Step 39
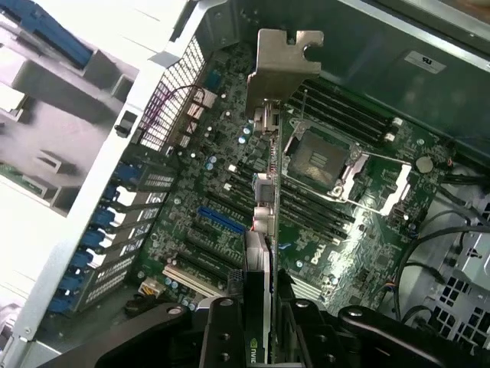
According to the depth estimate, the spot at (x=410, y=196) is 35 cm from the camera.
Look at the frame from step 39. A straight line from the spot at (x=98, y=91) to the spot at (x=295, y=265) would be 33 cm long.
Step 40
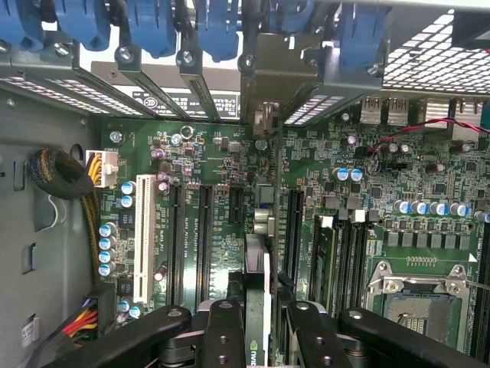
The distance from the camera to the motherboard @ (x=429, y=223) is 21 cm.
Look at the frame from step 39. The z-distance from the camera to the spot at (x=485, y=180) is 36 cm.
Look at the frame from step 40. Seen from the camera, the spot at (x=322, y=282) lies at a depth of 21 cm.
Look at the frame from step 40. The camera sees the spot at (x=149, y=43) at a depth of 9 cm.
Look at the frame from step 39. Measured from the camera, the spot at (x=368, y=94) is 35 cm away.
